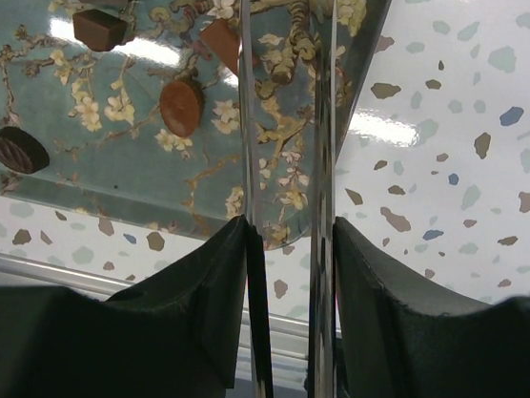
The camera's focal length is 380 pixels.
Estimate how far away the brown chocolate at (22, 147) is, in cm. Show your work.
True size ≈ 2.7 cm
Edge pixels: (6, 166), (32, 136)
Apparent size = sqrt((32 - 6)^2 + (166 - 136)^2) = 40 px
Distance = focal length * true size / apparent size = 380 * 2.7 / 40 = 25.6 cm
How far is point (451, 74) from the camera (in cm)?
24.2
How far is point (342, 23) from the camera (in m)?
0.224
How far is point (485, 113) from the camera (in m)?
0.253
